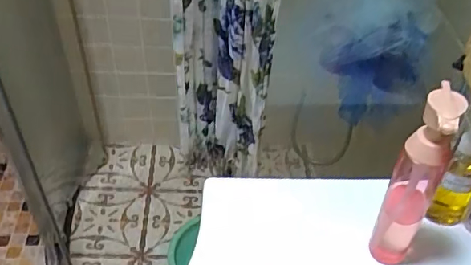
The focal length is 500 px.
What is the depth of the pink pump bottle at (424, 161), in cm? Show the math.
Edge pixels: (454, 90), (378, 262)
True span ≈ 21.0 cm
Apparent span = √((454 − 378)² + (262 − 90)²) = 188 px
Depth = focal length × true span ÷ apparent span = 500 × 21.0 ÷ 188 = 55.9 cm
